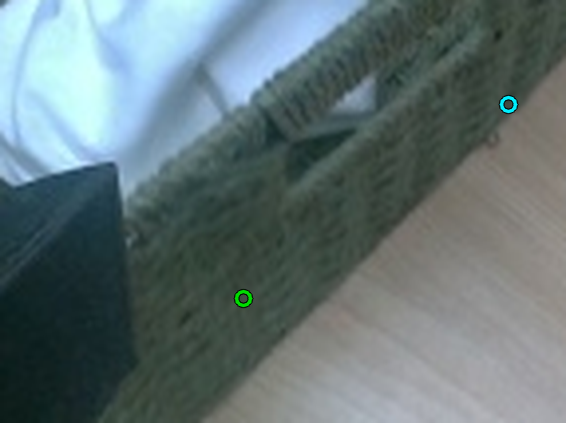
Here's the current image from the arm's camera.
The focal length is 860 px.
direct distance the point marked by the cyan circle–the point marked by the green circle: 12.8cm
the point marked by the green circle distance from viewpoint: 23.0cm
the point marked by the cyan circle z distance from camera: 29.9cm
